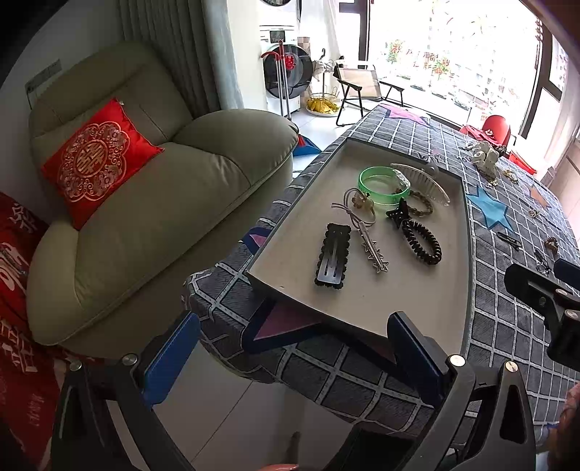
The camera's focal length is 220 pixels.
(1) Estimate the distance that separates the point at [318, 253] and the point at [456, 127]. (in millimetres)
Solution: 2278mm
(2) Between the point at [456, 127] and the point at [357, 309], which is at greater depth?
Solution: The point at [456, 127]
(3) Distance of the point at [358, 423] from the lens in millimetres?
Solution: 143mm
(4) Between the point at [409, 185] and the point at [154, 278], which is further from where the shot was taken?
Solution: The point at [154, 278]
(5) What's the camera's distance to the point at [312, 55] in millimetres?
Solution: 1456mm
